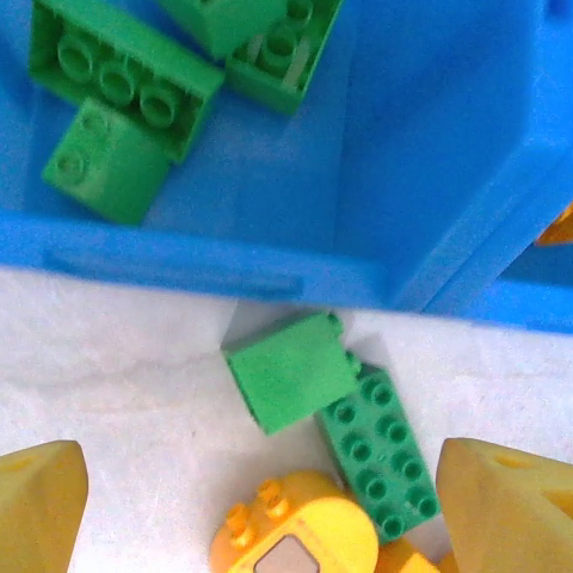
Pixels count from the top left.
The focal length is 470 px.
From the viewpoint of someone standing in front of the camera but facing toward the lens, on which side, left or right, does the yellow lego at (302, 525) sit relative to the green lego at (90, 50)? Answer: left
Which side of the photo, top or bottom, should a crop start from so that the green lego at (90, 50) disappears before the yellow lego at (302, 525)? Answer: top
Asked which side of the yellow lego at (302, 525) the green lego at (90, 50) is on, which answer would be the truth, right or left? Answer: left
